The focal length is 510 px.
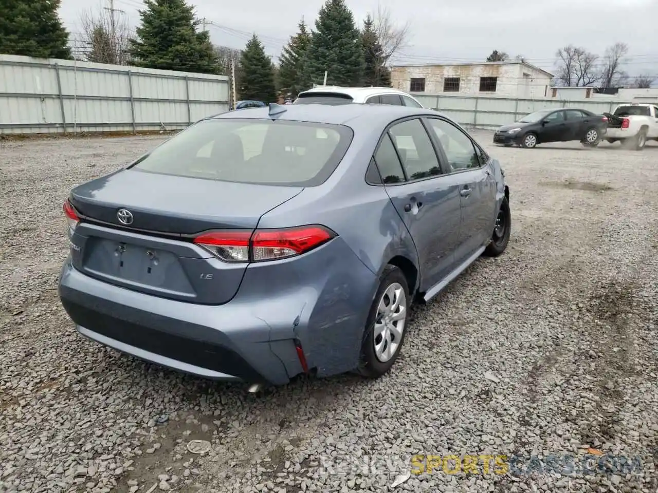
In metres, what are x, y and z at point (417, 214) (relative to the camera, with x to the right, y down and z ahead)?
(0.56, -0.20, 3.23)

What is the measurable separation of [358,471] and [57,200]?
22.3ft

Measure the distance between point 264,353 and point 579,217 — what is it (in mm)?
6434

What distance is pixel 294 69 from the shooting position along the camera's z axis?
45.1 m

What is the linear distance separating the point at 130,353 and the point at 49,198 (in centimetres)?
603

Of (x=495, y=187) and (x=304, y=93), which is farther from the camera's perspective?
(x=304, y=93)

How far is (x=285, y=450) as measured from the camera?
244 centimetres

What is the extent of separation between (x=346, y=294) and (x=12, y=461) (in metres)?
1.71

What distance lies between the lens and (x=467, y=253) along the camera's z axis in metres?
4.30

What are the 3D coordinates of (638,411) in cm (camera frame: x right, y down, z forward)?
(170, 90, 277)

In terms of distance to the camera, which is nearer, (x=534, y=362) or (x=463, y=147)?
(x=534, y=362)

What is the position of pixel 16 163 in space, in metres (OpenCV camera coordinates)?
(-6.78, -1.81, 10.98)

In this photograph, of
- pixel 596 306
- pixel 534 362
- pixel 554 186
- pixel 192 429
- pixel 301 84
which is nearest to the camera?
pixel 192 429

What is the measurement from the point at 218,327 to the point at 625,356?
8.96 ft

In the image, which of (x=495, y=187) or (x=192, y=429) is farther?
(x=495, y=187)

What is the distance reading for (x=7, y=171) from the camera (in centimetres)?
986

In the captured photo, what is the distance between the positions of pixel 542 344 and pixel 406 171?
154 centimetres

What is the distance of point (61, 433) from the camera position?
98.5 inches

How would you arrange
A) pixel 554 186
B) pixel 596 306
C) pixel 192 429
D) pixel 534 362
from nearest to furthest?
1. pixel 192 429
2. pixel 534 362
3. pixel 596 306
4. pixel 554 186

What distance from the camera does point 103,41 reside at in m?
39.0

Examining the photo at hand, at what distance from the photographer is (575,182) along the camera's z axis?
10.5m

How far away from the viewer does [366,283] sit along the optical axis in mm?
2635

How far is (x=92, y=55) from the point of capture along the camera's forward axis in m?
39.0
